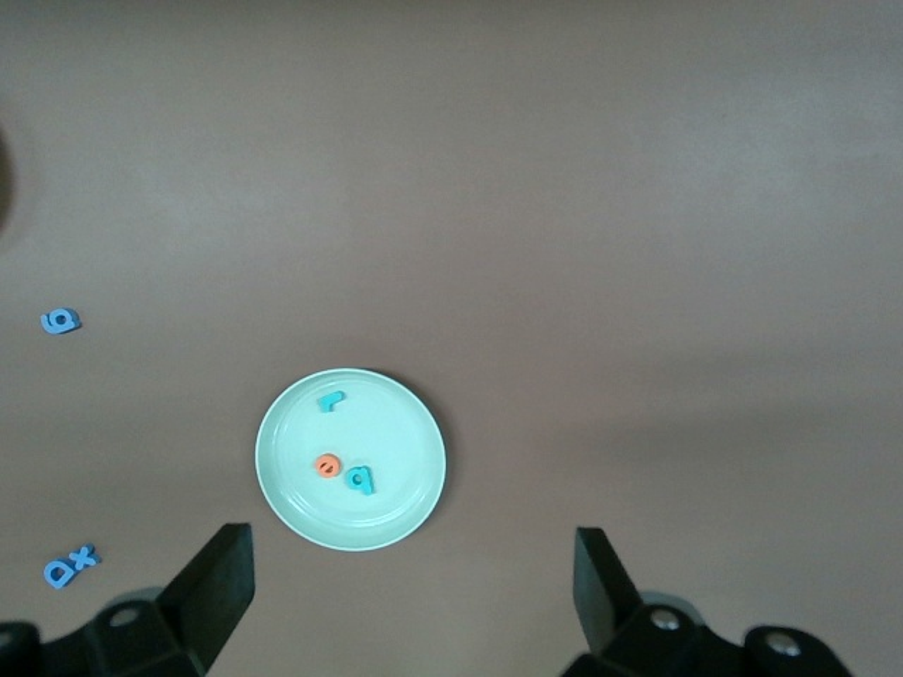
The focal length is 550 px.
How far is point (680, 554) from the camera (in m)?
0.598
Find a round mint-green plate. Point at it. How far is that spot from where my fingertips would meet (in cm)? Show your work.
Where the fingertips would meet: at (419, 539), depth ≈ 16.4 cm
Round mint-green plate: at (381, 429), depth ≈ 57.8 cm
Ahead = object depth - fingertip depth = 57.8 - 16.4 = 41.4 cm
Right of the fingertips ≈ -6.7 cm
Down from the fingertips ≈ 3.4 cm
Total distance = √(ahead² + right² + down²) = √(41.4² + (-6.7)² + 3.4²) = 42.1 cm
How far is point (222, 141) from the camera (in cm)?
54.3
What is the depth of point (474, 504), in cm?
59.4
